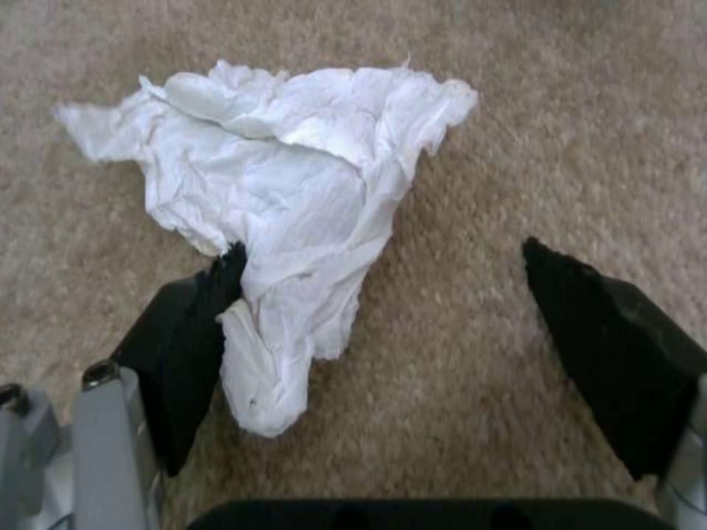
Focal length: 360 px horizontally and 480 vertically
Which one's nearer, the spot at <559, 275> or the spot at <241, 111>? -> The spot at <559, 275>
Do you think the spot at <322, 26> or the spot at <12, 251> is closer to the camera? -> The spot at <12, 251>
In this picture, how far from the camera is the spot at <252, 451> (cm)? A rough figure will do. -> ~12 cm
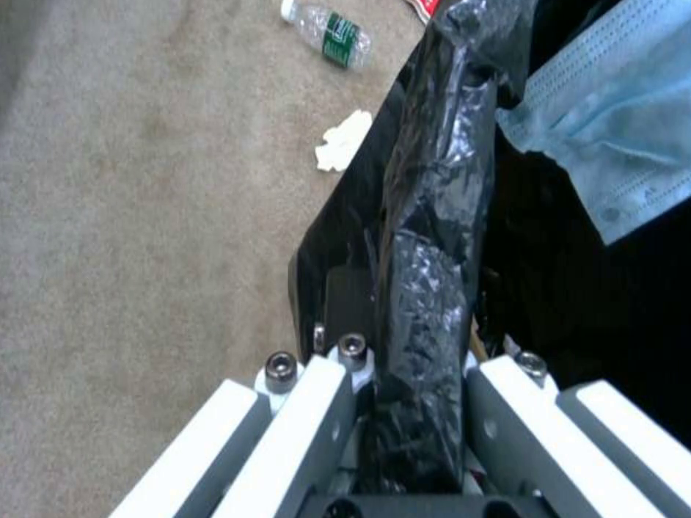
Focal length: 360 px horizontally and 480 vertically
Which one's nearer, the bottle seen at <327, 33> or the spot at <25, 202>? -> The spot at <25, 202>
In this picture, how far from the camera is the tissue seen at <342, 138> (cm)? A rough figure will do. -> ~62 cm
